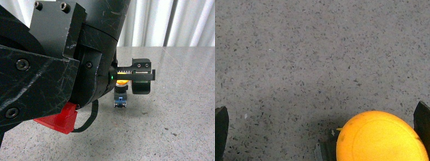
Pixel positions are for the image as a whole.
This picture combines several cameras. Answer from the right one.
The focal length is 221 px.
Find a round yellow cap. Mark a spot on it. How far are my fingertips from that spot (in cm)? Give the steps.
Where the fingertips would meet: at (316, 111), depth ≈ 10.2 cm
Round yellow cap: at (382, 153), depth ≈ 8.3 cm
Forward = object depth - fingertip depth = 8.3 - 10.2 = -1.9 cm
Right of the fingertips ≈ 2.4 cm
Down from the fingertips ≈ 1.2 cm
Distance = √(forward² + right² + down²) = √((-1.9)² + 2.4² + 1.2²) = 3.3 cm
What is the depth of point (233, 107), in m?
0.16
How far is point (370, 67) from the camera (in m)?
0.20
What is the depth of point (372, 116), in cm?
9.3
